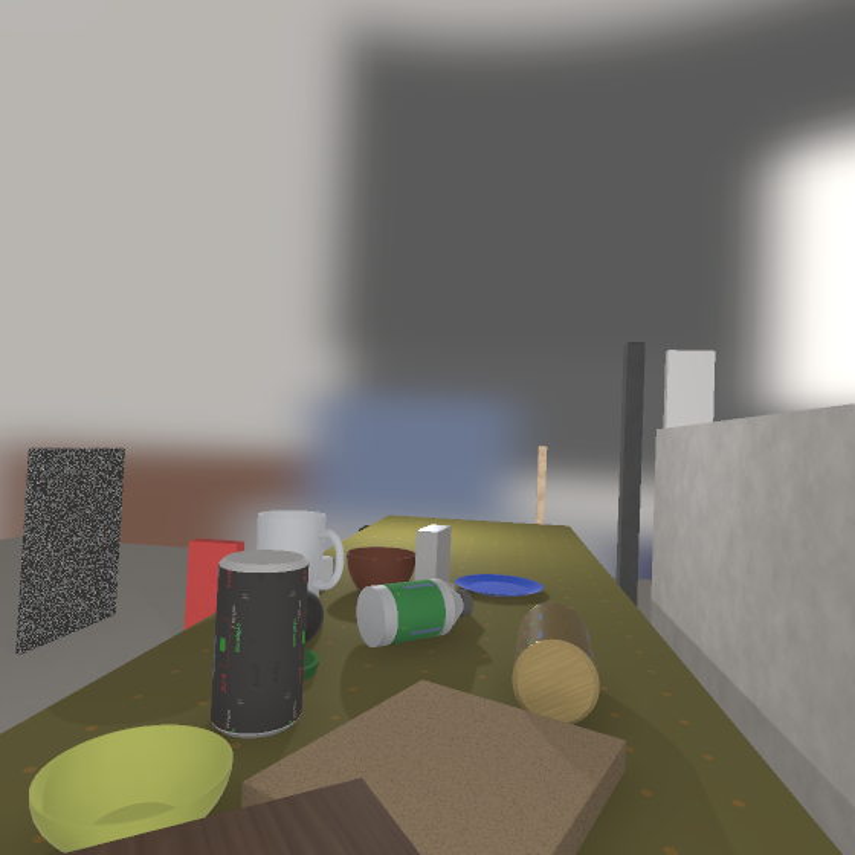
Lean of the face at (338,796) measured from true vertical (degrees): 90
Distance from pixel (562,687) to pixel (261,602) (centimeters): 23.5
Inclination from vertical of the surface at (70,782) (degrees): 32
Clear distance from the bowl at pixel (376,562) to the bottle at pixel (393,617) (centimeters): 12.0
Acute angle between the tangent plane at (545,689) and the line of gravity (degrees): 0
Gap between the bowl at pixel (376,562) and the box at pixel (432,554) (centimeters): 0.8
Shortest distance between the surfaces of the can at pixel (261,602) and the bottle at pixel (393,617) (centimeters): 13.5
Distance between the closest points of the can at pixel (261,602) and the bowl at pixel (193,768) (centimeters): 5.6
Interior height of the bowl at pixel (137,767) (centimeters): 3.2
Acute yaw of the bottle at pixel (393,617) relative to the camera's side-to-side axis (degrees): 35
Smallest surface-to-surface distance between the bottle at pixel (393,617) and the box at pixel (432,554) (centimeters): 10.5
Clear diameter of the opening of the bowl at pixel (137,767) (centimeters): 9.4
